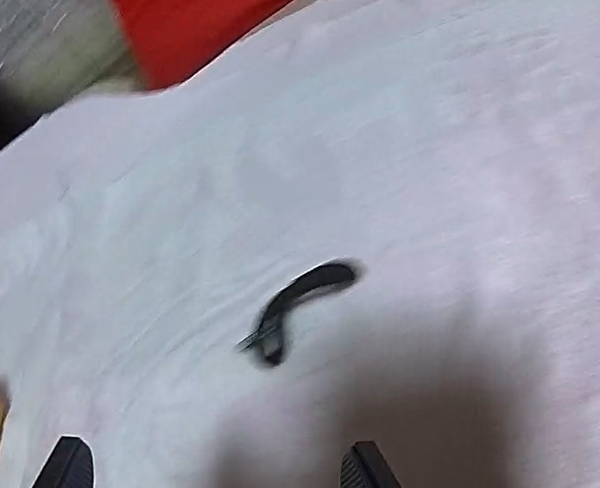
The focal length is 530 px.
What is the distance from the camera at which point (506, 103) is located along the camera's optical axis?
0.887 ft

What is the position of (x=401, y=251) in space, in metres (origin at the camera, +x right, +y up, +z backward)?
(0.048, -0.003, -0.249)

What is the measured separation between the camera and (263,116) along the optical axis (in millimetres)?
420

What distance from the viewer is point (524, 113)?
0.259 meters

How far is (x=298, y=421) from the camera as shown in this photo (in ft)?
0.719

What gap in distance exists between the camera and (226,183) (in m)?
0.384

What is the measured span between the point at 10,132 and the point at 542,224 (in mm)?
1166

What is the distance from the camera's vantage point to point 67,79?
40.37 inches

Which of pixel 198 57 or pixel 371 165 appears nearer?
pixel 371 165

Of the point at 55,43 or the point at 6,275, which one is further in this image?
the point at 55,43

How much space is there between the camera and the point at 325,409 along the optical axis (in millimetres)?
216

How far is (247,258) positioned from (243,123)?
167 mm

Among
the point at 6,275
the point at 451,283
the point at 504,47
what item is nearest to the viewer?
the point at 451,283

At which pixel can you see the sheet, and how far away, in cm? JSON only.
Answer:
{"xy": [590, 217], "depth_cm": 20.3}

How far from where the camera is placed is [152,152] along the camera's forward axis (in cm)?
52.1

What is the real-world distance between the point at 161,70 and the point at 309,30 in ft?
1.186

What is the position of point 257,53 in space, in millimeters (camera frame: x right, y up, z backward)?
(-38, 196, -523)

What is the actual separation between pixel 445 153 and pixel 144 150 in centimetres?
36.2
